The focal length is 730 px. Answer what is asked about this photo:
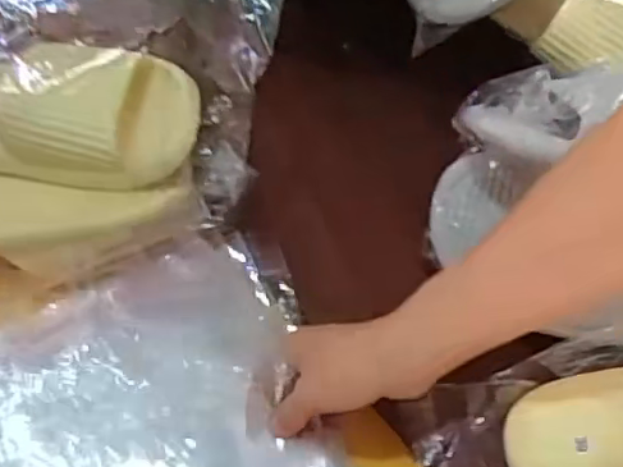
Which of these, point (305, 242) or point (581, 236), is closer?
point (581, 236)

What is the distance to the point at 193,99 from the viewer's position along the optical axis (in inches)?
18.90

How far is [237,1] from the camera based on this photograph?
46.1 cm

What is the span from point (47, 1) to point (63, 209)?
137 millimetres

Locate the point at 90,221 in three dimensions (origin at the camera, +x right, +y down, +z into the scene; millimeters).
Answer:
(-153, -7, 511)

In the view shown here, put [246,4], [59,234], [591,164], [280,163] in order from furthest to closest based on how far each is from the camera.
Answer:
[280,163], [59,234], [246,4], [591,164]

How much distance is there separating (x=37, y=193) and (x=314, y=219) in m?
0.212

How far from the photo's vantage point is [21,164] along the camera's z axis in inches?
21.42

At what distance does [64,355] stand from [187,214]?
0.131m

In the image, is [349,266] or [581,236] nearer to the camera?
[581,236]

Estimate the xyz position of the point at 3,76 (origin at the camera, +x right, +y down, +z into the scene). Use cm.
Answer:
(-23.0, -11.6, 56.1)

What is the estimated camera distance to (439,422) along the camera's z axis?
48.0cm

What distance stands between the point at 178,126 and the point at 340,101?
6.17 inches

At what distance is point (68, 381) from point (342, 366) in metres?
0.210

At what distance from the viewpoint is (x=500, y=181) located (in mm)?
482

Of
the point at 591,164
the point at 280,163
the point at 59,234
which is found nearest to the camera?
the point at 591,164

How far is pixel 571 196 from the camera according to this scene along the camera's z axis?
29.2cm

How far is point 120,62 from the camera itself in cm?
46.1

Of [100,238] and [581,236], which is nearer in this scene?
[581,236]

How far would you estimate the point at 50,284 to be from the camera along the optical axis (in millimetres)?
521

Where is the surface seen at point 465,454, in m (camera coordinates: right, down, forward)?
(0.106, 0.153, 0.493)

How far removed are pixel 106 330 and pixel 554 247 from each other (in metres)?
0.323

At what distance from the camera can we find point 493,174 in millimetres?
485
